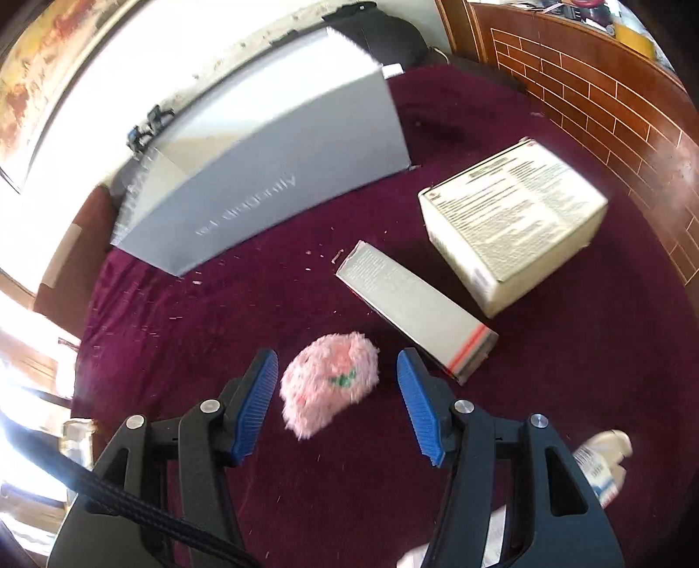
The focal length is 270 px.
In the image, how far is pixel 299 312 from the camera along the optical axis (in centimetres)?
18.6

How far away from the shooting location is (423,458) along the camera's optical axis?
0.112 metres

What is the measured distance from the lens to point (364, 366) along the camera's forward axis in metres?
0.120

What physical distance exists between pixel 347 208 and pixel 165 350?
0.227 metres

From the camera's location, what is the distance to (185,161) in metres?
0.302

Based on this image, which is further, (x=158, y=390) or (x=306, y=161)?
(x=158, y=390)

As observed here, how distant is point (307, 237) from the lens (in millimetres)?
217

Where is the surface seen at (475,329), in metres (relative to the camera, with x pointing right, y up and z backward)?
(0.062, -0.019, -0.108)

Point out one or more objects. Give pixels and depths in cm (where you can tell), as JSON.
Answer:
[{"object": "open grey shoebox", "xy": [271, 184], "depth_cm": 19.2}, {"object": "white tube", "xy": [603, 463]}, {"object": "long narrow box", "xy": [415, 306], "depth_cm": 12.6}, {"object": "cream carton", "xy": [511, 227], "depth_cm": 10.6}, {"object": "pink fluffy puff", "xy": [330, 387], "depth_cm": 12.0}]

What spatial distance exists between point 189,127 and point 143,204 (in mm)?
121

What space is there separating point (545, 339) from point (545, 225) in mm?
60

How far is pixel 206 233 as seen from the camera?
0.741ft

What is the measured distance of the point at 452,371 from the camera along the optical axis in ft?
0.345

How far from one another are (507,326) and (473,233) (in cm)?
5.5

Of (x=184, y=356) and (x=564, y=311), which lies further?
(x=184, y=356)

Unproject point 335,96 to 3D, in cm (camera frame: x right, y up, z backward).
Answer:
(0.0, 11.6, -13.4)

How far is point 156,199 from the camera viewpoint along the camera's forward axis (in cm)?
26.5

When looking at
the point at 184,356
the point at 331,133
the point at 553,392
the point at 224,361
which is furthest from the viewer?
the point at 184,356
